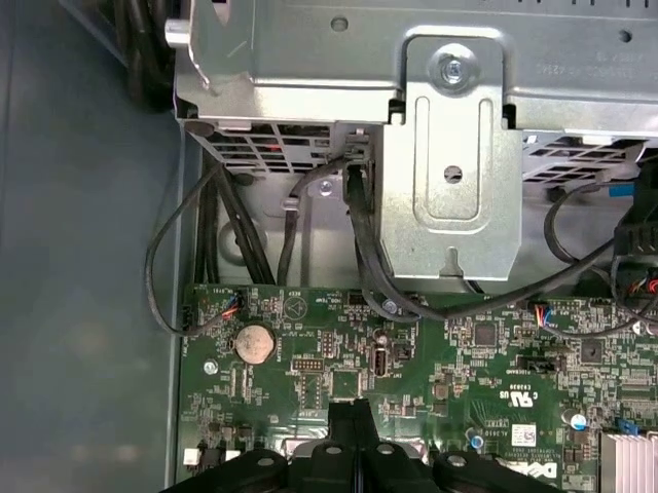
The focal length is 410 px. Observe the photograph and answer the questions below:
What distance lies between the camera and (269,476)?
0.302ft

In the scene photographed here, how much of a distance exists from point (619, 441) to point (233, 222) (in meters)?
0.233

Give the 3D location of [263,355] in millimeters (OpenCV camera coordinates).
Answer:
(-33, 54, 211)

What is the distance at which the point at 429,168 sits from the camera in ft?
0.454

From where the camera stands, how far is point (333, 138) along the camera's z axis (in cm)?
16.0

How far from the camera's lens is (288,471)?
0.096 meters

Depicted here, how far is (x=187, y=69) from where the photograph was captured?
0.141 metres

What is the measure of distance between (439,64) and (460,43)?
0.39 inches

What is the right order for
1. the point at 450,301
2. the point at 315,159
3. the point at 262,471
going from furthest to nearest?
the point at 450,301 → the point at 315,159 → the point at 262,471

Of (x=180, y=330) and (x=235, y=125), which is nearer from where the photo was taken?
(x=235, y=125)

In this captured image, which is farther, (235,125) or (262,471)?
(235,125)

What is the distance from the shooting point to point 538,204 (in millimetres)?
235

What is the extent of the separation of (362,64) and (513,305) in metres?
0.151

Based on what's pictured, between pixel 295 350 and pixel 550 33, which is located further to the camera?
pixel 295 350

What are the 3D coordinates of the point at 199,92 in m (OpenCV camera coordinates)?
(-0.044, -0.055, 0.142)

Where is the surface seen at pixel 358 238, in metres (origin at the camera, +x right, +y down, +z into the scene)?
(0.012, -0.004, 0.151)

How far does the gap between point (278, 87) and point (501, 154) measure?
0.080 m

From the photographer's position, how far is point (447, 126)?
0.139m

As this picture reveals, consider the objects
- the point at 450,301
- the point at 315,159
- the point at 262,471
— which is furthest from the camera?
the point at 450,301

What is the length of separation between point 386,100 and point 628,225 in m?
0.117

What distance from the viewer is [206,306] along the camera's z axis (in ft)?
0.715

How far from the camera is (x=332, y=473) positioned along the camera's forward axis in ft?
0.293

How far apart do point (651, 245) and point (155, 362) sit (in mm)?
218
